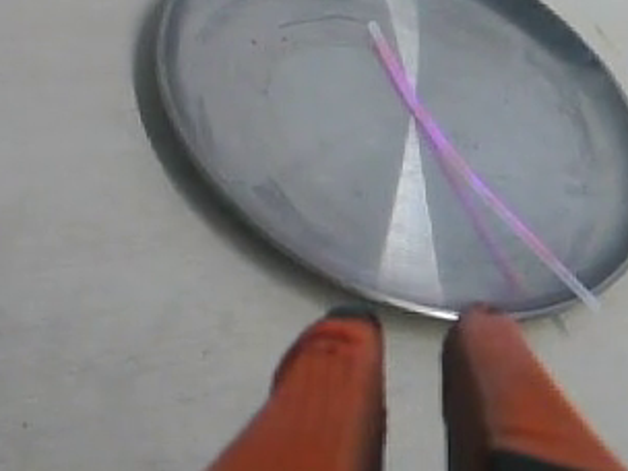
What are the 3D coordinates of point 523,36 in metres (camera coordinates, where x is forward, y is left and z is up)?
(0.552, -0.117, 0.110)

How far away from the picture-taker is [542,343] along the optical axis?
43.5 centimetres

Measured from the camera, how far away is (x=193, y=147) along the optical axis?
418 mm

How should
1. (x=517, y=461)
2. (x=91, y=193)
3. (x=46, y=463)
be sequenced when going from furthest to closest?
1. (x=91, y=193)
2. (x=46, y=463)
3. (x=517, y=461)

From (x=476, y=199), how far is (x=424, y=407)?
0.114 m

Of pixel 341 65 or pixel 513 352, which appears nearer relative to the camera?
pixel 513 352

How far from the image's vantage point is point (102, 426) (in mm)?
355

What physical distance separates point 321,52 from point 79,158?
0.452 ft

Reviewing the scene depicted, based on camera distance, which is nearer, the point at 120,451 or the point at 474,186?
the point at 120,451

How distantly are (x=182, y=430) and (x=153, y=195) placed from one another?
0.099 meters

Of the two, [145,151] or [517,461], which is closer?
[517,461]

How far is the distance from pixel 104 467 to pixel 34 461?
0.84 inches

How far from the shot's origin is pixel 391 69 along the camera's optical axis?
50.5 cm

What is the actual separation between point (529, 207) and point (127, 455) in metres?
0.222

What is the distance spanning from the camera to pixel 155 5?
0.482 m

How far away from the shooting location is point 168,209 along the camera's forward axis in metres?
0.414

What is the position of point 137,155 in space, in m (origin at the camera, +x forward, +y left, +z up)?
(0.425, 0.072, 0.033)

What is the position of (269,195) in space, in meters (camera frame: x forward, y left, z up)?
(0.432, 0.019, 0.017)

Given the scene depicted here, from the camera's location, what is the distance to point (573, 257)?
0.463 metres

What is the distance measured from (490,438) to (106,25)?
403mm

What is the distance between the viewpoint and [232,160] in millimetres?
435

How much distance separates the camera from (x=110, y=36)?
0.461 m

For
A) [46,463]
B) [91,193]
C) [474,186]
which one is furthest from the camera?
[474,186]
